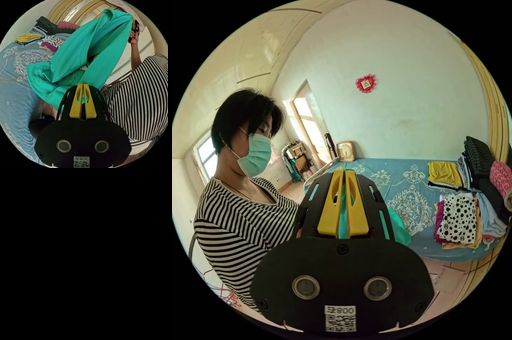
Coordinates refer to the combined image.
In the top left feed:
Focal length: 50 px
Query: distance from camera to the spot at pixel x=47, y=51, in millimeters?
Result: 465mm
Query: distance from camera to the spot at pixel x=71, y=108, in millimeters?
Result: 69mm
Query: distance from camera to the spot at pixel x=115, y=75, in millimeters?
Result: 1631mm
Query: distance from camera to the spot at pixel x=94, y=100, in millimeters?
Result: 82mm
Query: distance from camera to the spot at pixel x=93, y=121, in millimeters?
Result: 49mm
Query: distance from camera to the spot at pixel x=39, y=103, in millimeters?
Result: 311mm
